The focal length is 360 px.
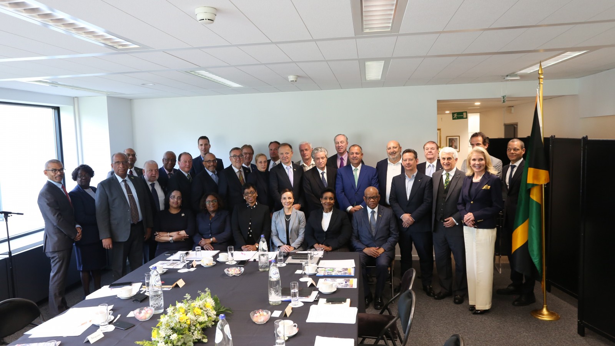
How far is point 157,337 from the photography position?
205 centimetres

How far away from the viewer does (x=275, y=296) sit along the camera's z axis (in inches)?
106

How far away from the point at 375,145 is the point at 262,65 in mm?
3110

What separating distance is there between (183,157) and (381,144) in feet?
11.9

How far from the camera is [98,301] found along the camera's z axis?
9.45 feet

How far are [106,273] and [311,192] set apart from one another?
3.76 m

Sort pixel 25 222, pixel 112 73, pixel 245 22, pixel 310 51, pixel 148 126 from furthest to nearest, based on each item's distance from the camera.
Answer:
1. pixel 148 126
2. pixel 25 222
3. pixel 112 73
4. pixel 310 51
5. pixel 245 22

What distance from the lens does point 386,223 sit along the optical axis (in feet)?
15.3

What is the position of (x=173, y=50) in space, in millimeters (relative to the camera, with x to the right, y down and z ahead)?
(-1406, -1284, 3787)

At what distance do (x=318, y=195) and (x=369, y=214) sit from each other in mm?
989

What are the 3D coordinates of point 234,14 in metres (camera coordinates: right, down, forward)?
(-0.57, -1.22, 2.78)

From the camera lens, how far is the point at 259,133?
24.3 feet

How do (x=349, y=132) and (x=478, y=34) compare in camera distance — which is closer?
(x=478, y=34)

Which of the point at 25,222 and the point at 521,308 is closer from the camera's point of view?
the point at 521,308

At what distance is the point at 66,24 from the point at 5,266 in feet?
11.2

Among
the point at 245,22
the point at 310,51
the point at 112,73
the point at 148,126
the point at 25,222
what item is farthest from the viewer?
the point at 148,126

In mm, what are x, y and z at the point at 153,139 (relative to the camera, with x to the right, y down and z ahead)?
(-3321, -726, 7762)

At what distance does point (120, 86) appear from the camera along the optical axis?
6.01 meters

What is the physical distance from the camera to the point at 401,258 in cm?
523

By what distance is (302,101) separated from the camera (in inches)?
283

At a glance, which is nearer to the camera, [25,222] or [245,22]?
[245,22]

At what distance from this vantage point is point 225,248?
16.0 ft

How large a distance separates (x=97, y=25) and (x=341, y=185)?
3.53 m
